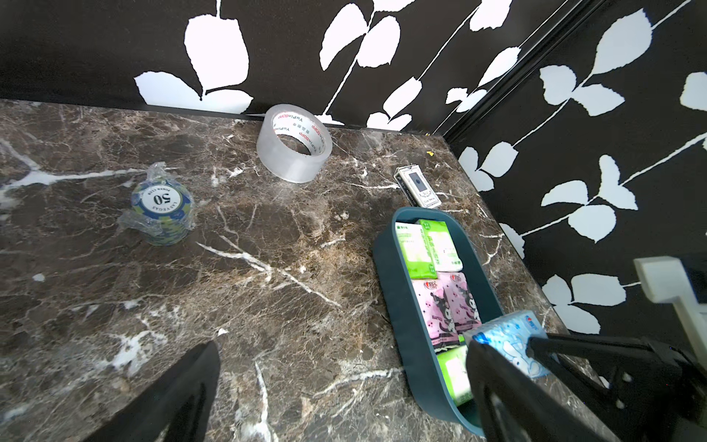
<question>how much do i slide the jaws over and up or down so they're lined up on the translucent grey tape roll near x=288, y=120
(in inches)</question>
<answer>3.4 in to the left, 1.5 in up</answer>
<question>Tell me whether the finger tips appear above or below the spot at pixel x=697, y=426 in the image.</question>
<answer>above</answer>
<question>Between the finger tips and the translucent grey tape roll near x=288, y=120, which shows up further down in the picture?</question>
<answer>the finger tips</answer>
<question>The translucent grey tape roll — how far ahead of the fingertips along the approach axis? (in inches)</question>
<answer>12.8 in</answer>
